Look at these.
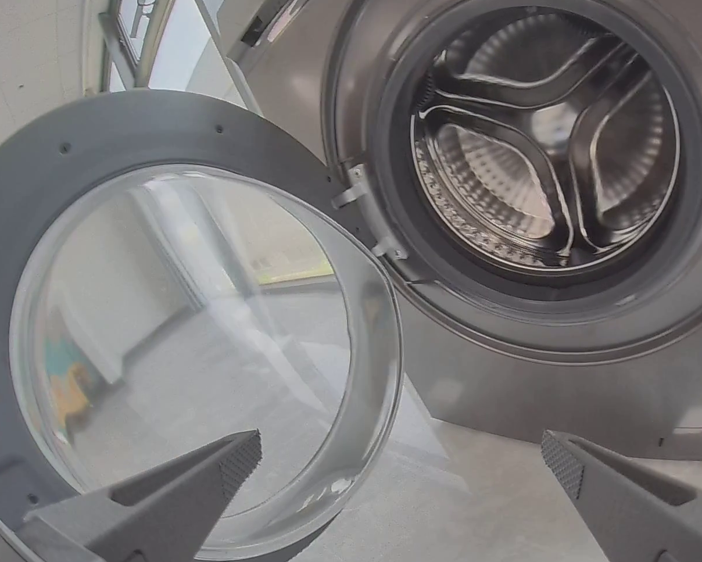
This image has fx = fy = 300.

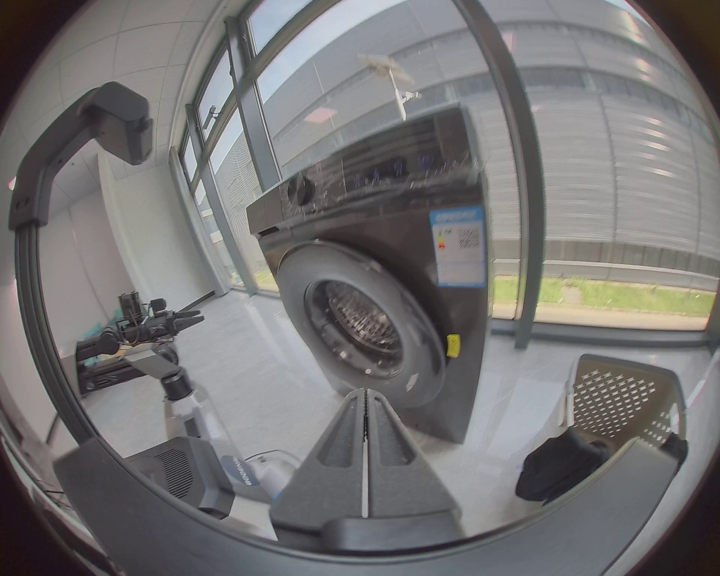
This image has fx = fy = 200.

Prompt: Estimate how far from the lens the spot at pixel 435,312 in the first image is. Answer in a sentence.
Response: The distance between the camera and the spot at pixel 435,312 in the first image comes out to 393 mm.

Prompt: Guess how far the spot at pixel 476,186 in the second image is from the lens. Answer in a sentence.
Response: The range from the camera to the spot at pixel 476,186 in the second image is 186 mm.

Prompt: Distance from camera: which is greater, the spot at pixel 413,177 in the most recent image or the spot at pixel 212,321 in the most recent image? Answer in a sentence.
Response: Between the spot at pixel 212,321 in the most recent image and the spot at pixel 413,177 in the most recent image, the one that lies farther from the camera is the spot at pixel 212,321 in the most recent image.

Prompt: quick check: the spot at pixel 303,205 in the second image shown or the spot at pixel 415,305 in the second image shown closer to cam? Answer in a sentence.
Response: Between the spot at pixel 415,305 in the second image shown and the spot at pixel 303,205 in the second image shown, the nearer to the camera turns out to be the spot at pixel 415,305 in the second image shown.

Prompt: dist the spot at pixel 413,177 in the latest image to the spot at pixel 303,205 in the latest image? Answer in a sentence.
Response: The 3D distance between the spot at pixel 413,177 in the latest image and the spot at pixel 303,205 in the latest image comes to 215 mm.

